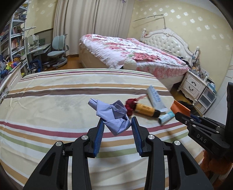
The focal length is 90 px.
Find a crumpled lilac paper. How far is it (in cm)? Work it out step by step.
Location: (112, 113)
Edges: (102, 119), (121, 102)
Span in pixels = √((121 − 102)² + (119 − 102)²) = 25 px
Physical span ≈ 3.5 cm
Distance from the camera = focal length × physical span ÷ span in pixels = 90 × 3.5 ÷ 25 = 12.6 cm
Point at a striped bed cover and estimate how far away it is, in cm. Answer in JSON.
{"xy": [58, 95], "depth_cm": 22.8}
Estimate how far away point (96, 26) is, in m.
1.958
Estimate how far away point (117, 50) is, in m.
0.711
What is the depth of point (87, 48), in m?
1.050
